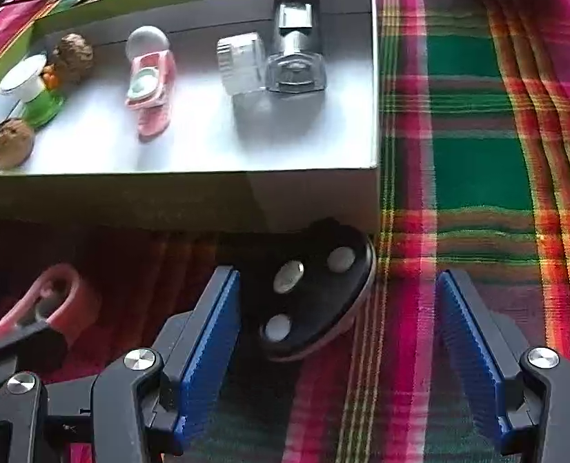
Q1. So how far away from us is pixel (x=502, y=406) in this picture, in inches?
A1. roughly 2.6 inches

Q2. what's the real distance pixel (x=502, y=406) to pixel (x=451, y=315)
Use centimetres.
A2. roughly 3.8 centimetres

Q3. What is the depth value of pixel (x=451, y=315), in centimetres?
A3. roughly 10.3 centimetres

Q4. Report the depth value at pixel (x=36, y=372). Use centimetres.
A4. roughly 12.1 centimetres

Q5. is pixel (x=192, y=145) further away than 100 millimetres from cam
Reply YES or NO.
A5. YES

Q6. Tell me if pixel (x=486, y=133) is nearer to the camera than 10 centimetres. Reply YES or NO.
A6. NO

